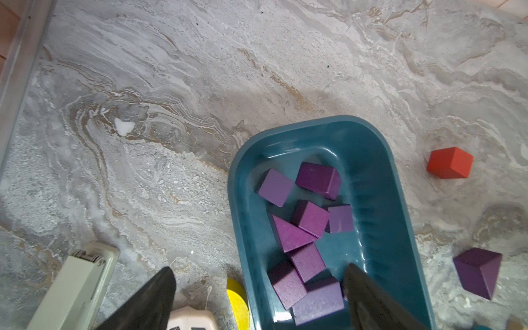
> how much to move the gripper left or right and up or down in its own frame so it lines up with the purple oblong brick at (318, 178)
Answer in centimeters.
right by 6.9 cm and down by 2.0 cm
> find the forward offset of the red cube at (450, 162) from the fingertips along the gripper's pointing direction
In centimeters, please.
15.0 cm
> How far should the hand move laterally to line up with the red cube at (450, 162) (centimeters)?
right by 24.2 cm
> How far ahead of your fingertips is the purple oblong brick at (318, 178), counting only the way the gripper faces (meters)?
0.128 m
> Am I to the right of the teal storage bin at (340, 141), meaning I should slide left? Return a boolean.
false
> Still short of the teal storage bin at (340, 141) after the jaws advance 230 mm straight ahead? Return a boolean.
false
